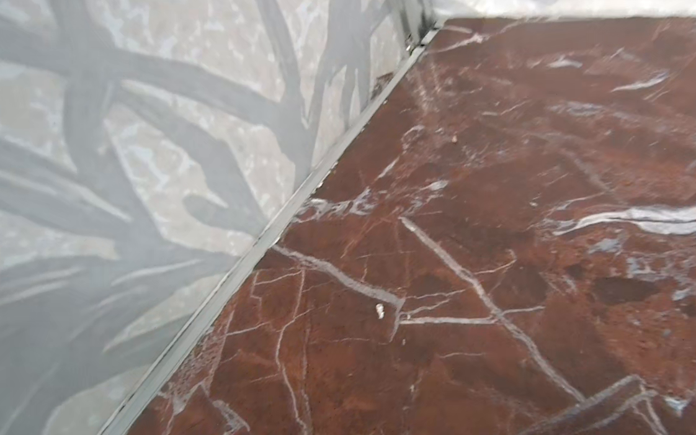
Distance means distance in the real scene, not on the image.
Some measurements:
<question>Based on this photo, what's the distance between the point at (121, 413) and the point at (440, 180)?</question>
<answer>About 264 mm.</answer>
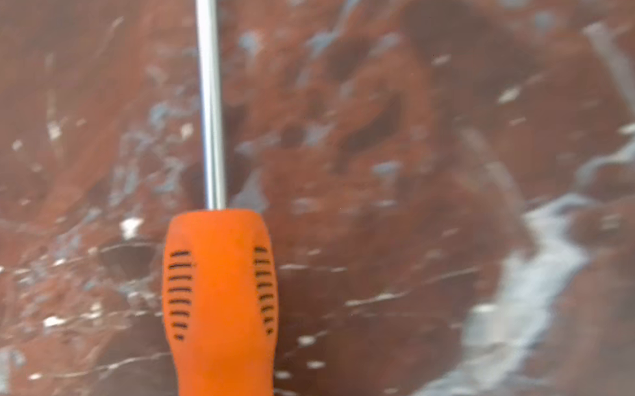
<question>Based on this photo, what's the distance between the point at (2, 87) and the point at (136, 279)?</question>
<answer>About 54 mm.</answer>
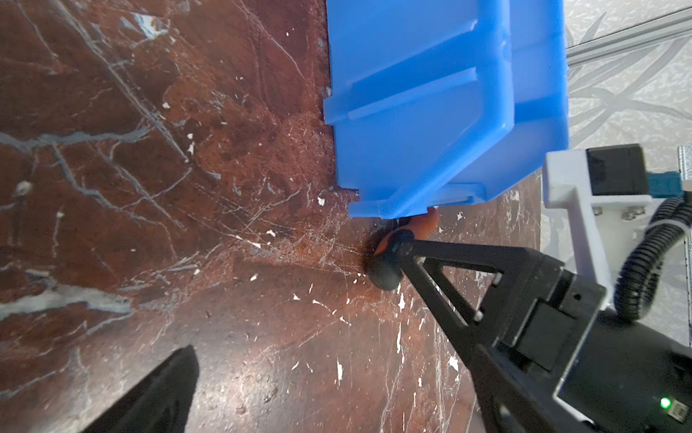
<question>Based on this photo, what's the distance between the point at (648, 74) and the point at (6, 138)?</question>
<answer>About 921 mm.</answer>
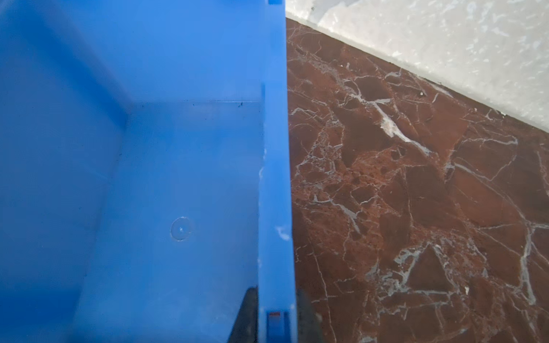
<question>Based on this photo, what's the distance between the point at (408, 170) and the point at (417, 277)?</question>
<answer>About 100 mm.</answer>
